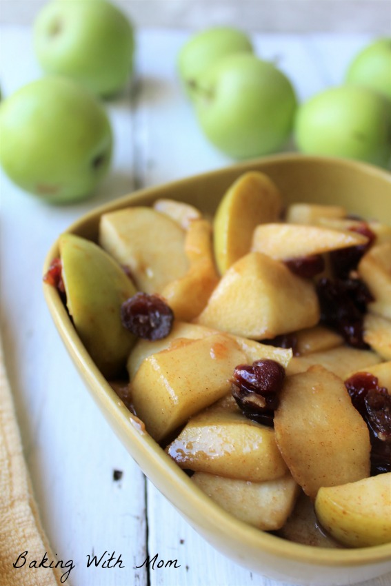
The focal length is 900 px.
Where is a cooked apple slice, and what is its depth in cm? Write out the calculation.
Position in the image: (96, 300)
Edge pixels: (77, 236), (117, 372)
Span in the image = √((117 - 77)² + (372 - 236)²) = 142 px
Physical span ≈ 5.5 cm
Depth = focal length × physical span / span in the image = 900 × 5.5 / 142 = 34.9 cm
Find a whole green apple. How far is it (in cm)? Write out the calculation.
Position in the image: (245, 105)
Edge pixels: (219, 61), (272, 151)
Span in the image = √((272 - 219)² + (151 - 61)²) = 104 px
Physical span ≈ 5.7 cm
Depth = focal length × physical span / span in the image = 900 × 5.7 / 104 = 49.3 cm
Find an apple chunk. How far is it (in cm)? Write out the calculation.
Position in the image: (321, 431)
Edge pixels: (303, 373), (336, 485)
Span in the image = √((336 - 303)² + (485 - 373)²) = 117 px
Physical span ≈ 4.1 cm
Depth = focal length × physical span / span in the image = 900 × 4.1 / 117 = 31.5 cm
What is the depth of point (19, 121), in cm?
45.5
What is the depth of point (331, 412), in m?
0.321
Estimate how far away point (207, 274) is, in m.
0.375
